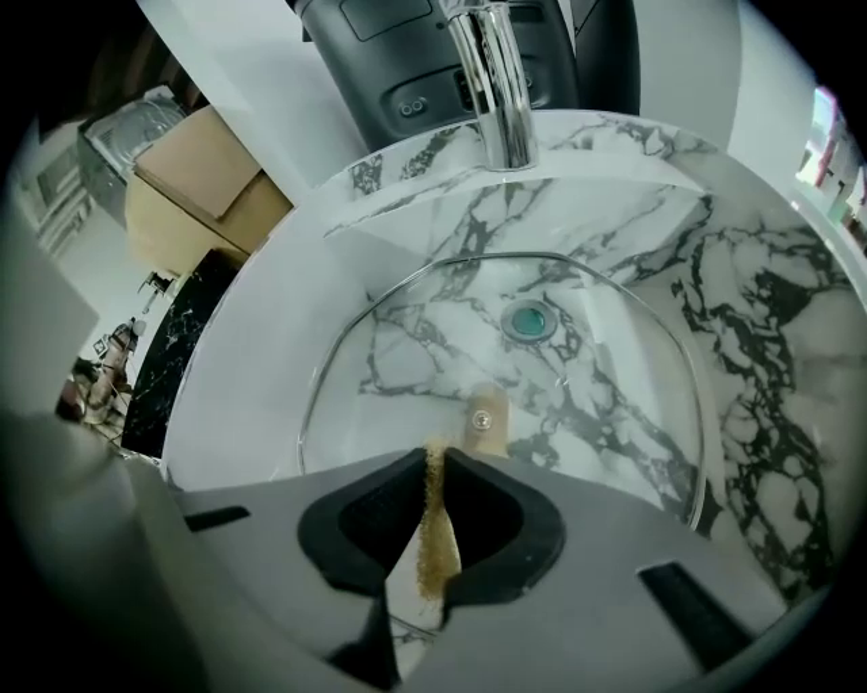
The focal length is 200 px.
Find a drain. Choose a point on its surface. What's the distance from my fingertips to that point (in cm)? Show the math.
Where the fingertips would meet: at (423, 444), depth ~ 10.7 cm
Drain: at (529, 321), depth ~ 20.9 cm
Ahead = object depth - fingertip depth = 20.9 - 10.7 = 10.2 cm
Right of the fingertips ~ 10.8 cm
Down from the fingertips ~ -8.2 cm
Distance = sqrt(ahead**2 + right**2 + down**2) = sqrt(10.2**2 + 10.8**2 + (-8.2)**2) = 17.0 cm
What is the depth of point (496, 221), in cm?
15.6
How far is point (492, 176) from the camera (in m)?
0.137
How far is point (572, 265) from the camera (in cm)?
18.1
